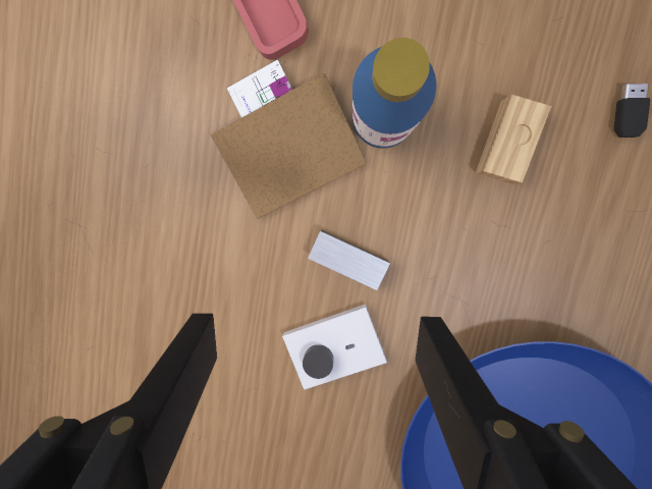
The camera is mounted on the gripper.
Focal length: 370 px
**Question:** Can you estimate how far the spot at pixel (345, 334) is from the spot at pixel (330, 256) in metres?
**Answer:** 0.08m

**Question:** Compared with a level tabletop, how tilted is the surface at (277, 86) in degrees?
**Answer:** 0 degrees

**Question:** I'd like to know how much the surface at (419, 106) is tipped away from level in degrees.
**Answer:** 61 degrees

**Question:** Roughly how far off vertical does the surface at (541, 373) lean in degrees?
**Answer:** 90 degrees

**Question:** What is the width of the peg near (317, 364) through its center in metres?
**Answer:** 0.03m

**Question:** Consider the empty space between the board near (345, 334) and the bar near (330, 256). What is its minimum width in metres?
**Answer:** 0.02m

